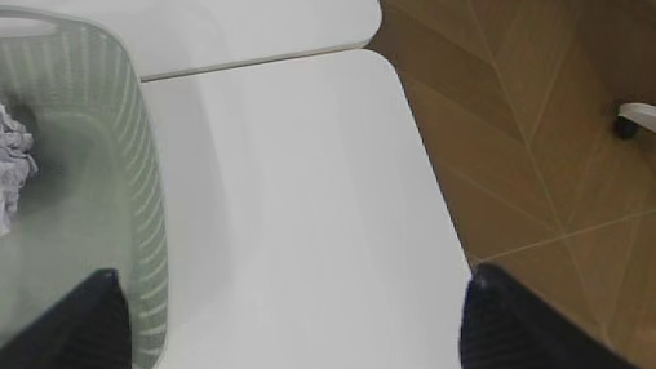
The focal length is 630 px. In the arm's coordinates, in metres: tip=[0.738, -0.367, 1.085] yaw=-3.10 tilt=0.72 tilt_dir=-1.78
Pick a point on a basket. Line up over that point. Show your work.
Basket: pixel (143, 164)
Going straight down, the gripper lands at: (184, 314)
Gap right in the picture ≈ -0.030 m
Gap up in the picture ≈ 0.085 m
Picture right, in the arm's axes = (cos(yaw), sin(yaw)) = (cos(-3.10), sin(-3.10)) = (-0.999, -0.042)
Picture up, in the arm's axes = (-sin(yaw), cos(yaw)) = (0.042, -0.999)
Move = gap right × picture right + gap up × picture up = -0.030 × (-0.999, -0.042) + 0.085 × (0.042, -0.999) = (0.034, -0.084) m
Goal = tip + move = (0.738, -0.367) + (0.034, -0.084) = (0.772, -0.451) m
Length of the move = √(0.034² + (-0.084)²) = 0.091 m
Lined up to begin with (within 0.02 m)? 0.091 ≥ 0.02, so no
